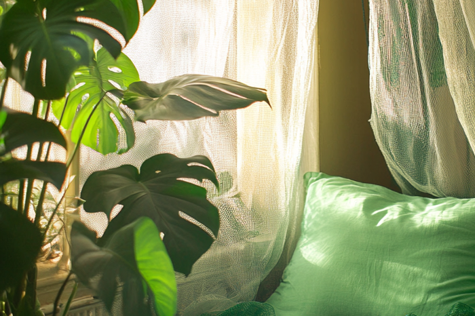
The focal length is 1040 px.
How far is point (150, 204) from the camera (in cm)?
230.5
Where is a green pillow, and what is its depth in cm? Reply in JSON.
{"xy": [395, 258], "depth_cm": 296.0}
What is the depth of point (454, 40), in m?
2.959
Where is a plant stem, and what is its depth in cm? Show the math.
Location: (69, 161)
Edges: (44, 238), (104, 90)
Size in the image = √((104 - 44)² + (238 - 90)²) = 160 px
True size ≈ 34.3 cm
Depth = focal length × true size / size in the image = 1040 × 34.3 / 160 = 222.9 cm
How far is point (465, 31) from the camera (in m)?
2.964
